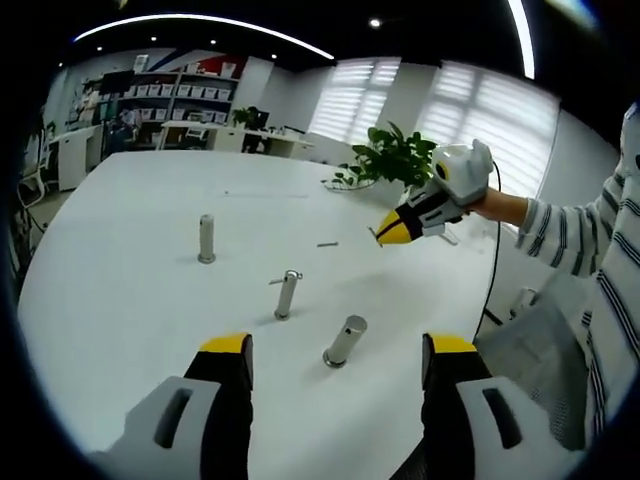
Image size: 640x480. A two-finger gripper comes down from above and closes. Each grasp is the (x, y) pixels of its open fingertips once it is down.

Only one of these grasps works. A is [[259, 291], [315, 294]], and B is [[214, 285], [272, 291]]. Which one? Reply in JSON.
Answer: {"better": "A", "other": "misses"}

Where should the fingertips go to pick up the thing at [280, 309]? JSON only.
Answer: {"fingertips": [[272, 277], [300, 314]]}

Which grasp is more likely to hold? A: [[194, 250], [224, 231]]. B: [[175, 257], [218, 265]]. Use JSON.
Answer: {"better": "A", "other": "misses"}

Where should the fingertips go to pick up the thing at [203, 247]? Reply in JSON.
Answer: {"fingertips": [[192, 237], [221, 238]]}

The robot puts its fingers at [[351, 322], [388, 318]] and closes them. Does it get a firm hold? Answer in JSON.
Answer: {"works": false, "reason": "misses"}

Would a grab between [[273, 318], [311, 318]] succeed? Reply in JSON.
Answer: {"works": false, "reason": "misses"}

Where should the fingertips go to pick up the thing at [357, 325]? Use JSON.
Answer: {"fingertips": [[326, 330], [362, 353]]}

